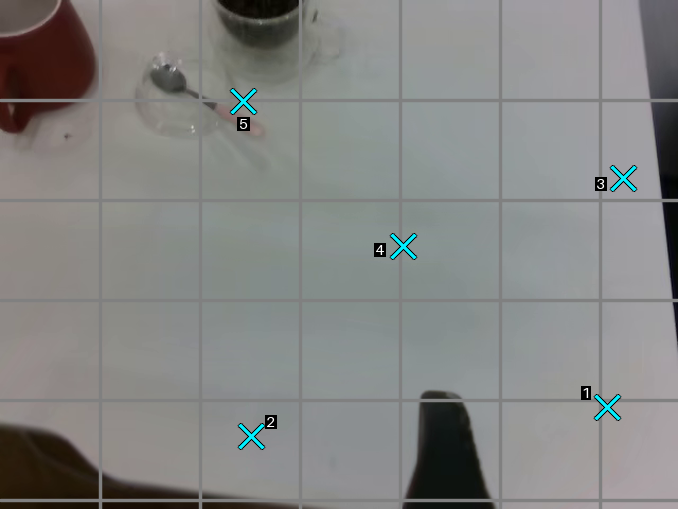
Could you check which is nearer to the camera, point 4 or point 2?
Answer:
point 2
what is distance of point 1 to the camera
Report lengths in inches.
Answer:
about 18.7 inches
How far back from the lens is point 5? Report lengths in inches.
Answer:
about 22.8 inches
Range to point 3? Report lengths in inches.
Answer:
about 22.2 inches
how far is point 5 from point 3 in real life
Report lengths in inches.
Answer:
about 13.4 inches
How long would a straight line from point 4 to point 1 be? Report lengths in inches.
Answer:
about 7.6 inches
